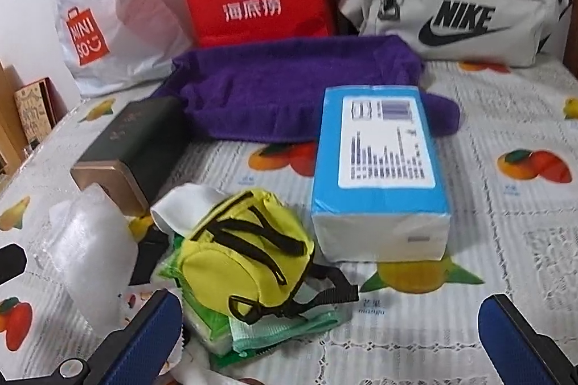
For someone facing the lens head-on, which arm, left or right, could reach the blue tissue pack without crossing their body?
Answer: left
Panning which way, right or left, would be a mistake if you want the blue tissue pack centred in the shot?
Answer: left
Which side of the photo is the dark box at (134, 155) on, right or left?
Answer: left
